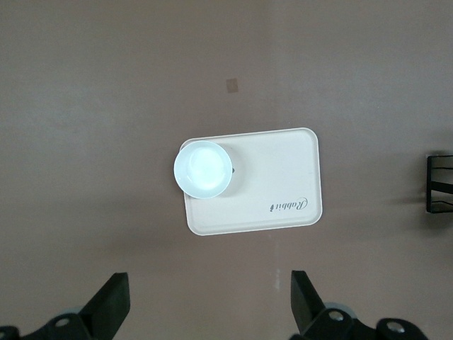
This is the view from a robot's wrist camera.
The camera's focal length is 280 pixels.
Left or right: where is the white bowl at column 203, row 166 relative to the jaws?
Left, I think.
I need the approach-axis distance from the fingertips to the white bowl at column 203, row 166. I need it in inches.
Approx. 17.3 inches.
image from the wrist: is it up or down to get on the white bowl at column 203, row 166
Looks like up.
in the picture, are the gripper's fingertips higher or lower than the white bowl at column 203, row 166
In the picture, the gripper's fingertips appear lower than the white bowl at column 203, row 166.
